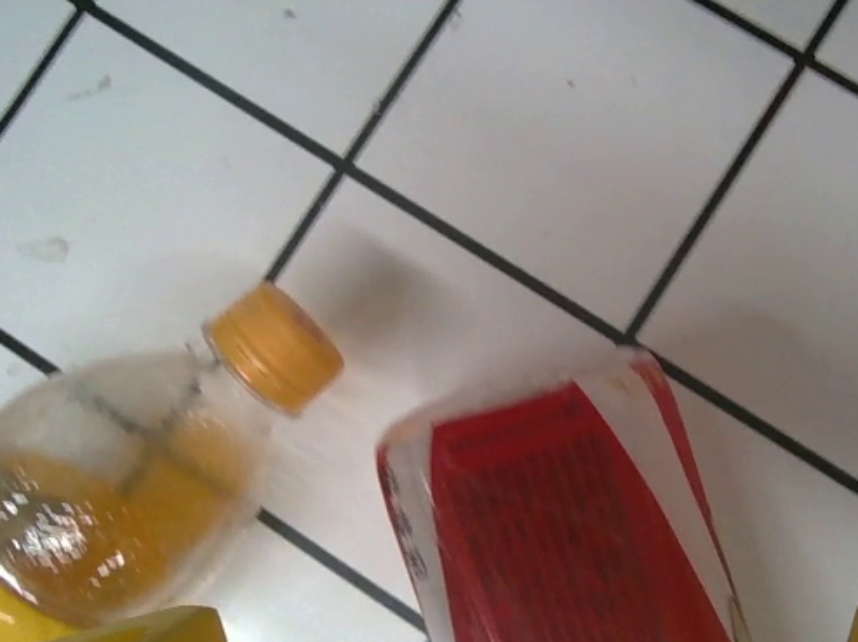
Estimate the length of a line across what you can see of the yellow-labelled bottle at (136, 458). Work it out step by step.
True span ≈ 5.8 cm
Endpoints: (95, 366), (190, 579)
Apparent span = √((190 - 95)² + (579 - 366)²) = 233 px
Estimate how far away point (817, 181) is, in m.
0.200
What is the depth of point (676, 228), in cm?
20.1
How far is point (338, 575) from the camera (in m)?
0.198
